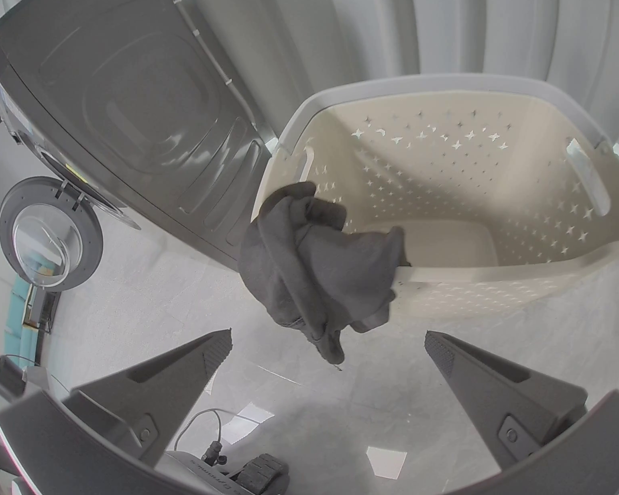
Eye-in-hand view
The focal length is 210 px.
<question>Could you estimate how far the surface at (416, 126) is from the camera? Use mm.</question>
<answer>263 mm.</answer>
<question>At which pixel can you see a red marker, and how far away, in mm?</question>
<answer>Not in frame.</answer>
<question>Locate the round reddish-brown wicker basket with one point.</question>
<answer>No round reddish-brown wicker basket in this image.</answer>
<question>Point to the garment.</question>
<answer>(315, 266)</answer>
